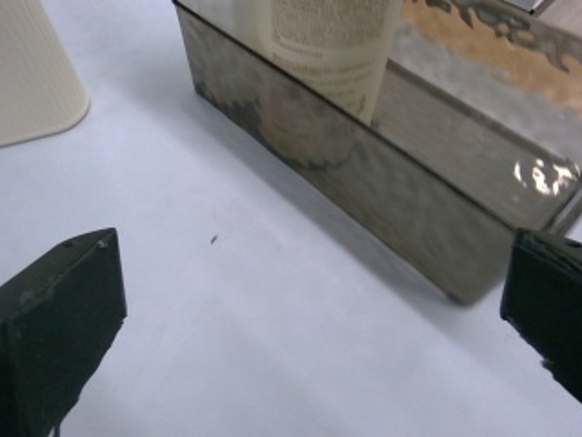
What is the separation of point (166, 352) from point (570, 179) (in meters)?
0.284

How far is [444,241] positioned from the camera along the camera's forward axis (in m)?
0.198

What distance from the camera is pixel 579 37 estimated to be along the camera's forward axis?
9.47 inches

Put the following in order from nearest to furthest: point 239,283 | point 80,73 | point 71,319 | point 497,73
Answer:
point 71,319, point 239,283, point 497,73, point 80,73

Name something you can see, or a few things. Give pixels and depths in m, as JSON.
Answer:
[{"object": "metal tray", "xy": [541, 173], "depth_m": 0.279}]

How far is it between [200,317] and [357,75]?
0.158m

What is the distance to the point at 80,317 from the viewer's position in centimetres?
7.0

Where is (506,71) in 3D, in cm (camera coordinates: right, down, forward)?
(15.0, -10.2, 27.9)

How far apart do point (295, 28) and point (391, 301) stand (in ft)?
0.506

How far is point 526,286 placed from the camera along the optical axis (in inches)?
3.16

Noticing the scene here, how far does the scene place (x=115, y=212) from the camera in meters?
0.253

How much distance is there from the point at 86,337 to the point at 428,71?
0.326 metres

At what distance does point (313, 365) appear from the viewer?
0.206m

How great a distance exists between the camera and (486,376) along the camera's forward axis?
207 mm

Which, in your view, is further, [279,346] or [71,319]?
[279,346]

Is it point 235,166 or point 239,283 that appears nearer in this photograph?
point 239,283

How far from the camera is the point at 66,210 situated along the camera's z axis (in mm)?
253

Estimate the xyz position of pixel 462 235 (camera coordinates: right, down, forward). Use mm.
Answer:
(79, 8, 186)
